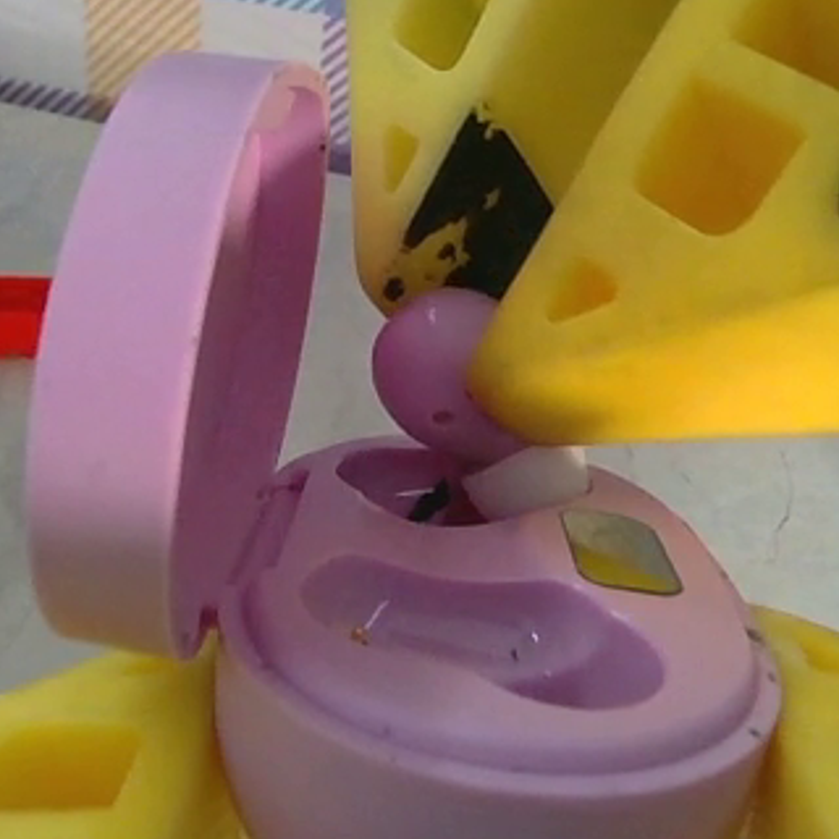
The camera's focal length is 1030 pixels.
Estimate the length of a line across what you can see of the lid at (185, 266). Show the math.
Actual size ≈ 3.7 cm
Endpoints: (114, 643), (225, 58)
Size in pixels = √((225 − 114)² + (643 − 58)²) = 595 px
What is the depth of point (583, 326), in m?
0.079
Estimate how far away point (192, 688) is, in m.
0.071
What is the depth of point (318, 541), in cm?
7.3
